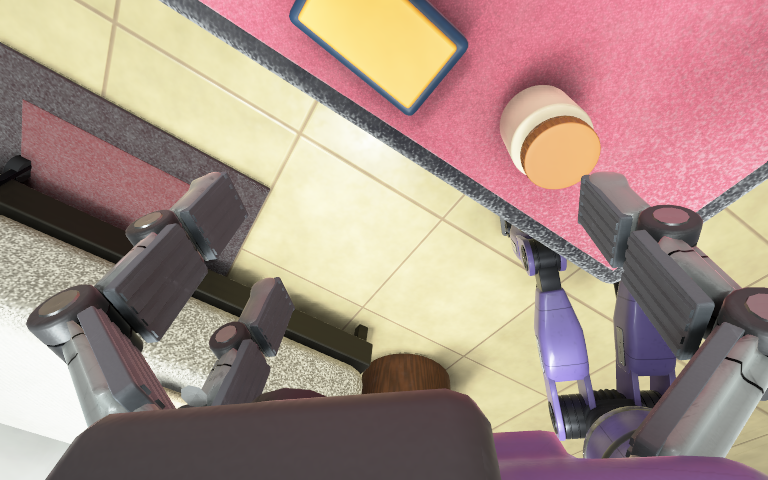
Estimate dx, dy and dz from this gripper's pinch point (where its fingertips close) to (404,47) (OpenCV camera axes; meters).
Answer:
(0.008, -0.169, 0.190)

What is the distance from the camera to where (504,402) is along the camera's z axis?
2.14m

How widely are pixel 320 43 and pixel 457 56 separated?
0.424 ft

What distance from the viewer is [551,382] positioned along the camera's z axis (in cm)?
92.4

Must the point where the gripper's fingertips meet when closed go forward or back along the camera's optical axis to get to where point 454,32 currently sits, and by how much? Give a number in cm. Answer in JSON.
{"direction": "forward", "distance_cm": 18.9}

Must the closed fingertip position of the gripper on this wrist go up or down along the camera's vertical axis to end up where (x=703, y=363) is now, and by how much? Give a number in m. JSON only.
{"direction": "down", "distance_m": 0.030}

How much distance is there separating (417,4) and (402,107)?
9.0 centimetres

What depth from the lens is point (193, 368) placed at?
1.25 m

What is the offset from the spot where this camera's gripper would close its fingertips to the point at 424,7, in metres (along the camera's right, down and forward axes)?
(0.025, -0.198, 0.178)

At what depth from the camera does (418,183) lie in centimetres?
135.2

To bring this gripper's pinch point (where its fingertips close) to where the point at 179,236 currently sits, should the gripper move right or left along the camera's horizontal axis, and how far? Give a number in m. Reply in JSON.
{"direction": "left", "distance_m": 0.073}

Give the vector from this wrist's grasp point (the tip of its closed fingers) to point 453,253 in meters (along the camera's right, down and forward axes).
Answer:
(0.271, 0.061, 1.377)

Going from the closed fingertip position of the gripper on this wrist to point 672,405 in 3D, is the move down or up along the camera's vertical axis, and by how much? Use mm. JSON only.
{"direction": "down", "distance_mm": 36}

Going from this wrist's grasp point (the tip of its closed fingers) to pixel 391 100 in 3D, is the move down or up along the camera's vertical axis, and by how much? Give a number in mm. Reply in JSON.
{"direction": "up", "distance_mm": 135}

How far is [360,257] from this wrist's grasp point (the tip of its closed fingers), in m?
1.43

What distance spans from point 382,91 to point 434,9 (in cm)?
8.4

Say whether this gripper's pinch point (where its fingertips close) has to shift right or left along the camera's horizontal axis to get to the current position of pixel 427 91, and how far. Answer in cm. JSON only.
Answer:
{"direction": "right", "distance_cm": 3.2}

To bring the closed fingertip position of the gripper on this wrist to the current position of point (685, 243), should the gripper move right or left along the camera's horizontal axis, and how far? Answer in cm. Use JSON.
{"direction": "right", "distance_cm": 6.9}

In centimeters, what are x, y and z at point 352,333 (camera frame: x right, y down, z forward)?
(-15.6, 46.4, 187.5)

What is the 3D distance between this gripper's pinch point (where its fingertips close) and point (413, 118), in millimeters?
302
